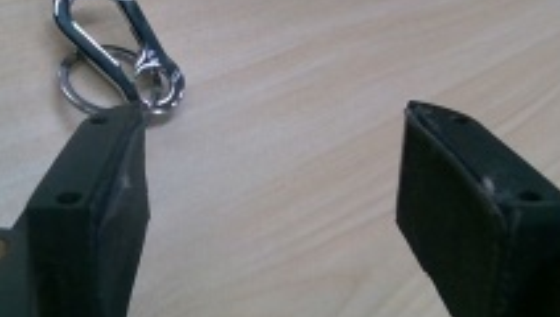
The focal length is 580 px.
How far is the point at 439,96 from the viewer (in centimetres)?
22.8

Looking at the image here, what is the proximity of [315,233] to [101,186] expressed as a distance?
11.0 cm

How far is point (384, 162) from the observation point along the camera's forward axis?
202 millimetres

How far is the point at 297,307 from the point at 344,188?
0.141 feet

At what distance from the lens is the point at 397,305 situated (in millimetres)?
181

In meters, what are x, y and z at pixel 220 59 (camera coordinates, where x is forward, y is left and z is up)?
(0.188, 0.020, 0.033)

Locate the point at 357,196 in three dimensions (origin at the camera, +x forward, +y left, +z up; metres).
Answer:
(0.191, -0.025, -0.012)

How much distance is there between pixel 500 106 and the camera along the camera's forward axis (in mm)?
241

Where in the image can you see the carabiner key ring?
(114, 51)

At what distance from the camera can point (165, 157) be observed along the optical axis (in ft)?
0.544

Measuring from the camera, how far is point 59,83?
6.17 inches

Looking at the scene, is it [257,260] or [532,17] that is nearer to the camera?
[257,260]

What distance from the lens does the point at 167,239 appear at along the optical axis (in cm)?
15.7

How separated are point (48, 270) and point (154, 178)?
0.091m

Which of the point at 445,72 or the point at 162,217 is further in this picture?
the point at 445,72

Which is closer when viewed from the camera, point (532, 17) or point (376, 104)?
point (376, 104)

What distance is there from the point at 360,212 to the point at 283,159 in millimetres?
30

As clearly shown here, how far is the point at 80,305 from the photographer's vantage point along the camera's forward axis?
7.3cm
